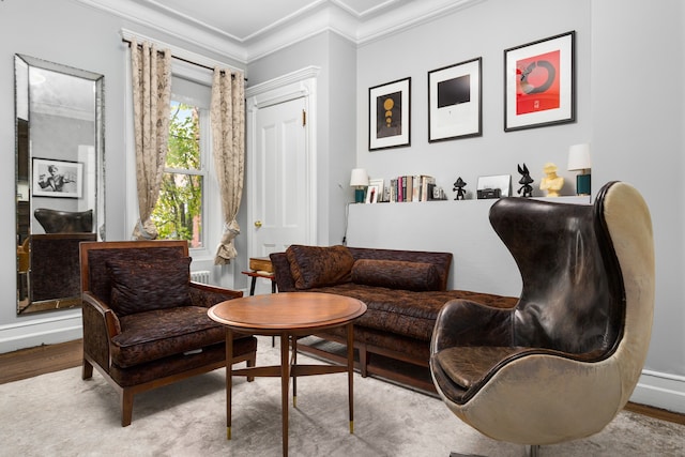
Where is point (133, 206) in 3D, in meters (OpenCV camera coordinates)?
(-1.97, -0.21, 3.80)

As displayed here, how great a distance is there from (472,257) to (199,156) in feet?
10.3

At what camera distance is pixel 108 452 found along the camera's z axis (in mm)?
1784

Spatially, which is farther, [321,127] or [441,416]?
[321,127]

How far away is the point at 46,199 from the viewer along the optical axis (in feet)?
10.8

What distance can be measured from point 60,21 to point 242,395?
11.1 feet

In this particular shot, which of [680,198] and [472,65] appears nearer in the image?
[680,198]

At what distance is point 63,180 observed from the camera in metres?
3.37

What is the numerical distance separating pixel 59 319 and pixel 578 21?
4690 mm

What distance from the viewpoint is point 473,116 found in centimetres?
344

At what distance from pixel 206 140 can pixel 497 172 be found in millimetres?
3104

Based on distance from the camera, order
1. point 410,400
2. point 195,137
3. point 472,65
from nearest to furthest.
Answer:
point 410,400 < point 472,65 < point 195,137

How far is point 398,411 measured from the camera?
219 cm

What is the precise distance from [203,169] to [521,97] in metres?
3.29

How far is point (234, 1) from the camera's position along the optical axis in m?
3.76

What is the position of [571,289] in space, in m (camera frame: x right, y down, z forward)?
(1.00, 0.27, 1.76)

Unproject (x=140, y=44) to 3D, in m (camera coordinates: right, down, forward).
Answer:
(-1.88, -1.72, 3.77)

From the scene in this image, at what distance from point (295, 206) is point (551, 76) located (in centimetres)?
256

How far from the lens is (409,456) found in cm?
177

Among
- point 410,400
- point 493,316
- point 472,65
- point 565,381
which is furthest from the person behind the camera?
point 472,65

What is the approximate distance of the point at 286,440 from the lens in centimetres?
171

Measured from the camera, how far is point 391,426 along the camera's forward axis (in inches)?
79.9
